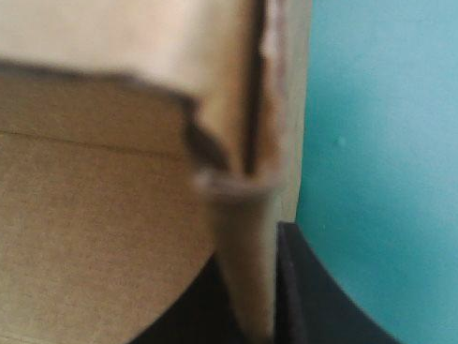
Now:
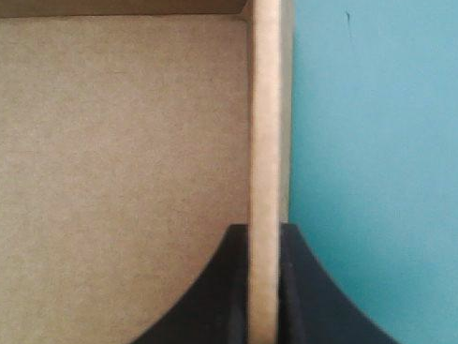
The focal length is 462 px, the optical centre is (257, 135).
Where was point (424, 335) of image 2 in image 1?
[436, 64]
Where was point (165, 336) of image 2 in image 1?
on the gripper
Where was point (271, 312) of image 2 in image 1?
moved
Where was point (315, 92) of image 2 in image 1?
out of view
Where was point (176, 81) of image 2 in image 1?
out of view
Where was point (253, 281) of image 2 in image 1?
moved
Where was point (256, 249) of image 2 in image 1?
moved
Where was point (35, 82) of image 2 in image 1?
out of view
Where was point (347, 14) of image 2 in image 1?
out of view
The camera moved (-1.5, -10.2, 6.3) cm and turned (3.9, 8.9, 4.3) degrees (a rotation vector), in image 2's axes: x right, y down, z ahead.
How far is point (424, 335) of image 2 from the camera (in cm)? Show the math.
Same point in image 1: (436, 64)
Lens distortion: small
With the camera's turn undone = (436, 64) rotated by (-3.9, -8.9, -4.3) degrees = (352, 89)
Shift in y = 89 − 335 = -246 px
Pixels from centre = 89 − 135 = -46 px
Depth = (focal length × move down − pixels from centre × move ahead) / shift = (462 × (-10.2) − (-46) × 6.3) / (-246) = (-4712.4 − (-289.8)) / (-246) = -4422.6 / (-246) = 18.0 cm
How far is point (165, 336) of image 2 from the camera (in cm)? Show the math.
Same point in image 1: it moves with the camera, so can't triangulate
Depth ≈ 7.1 cm
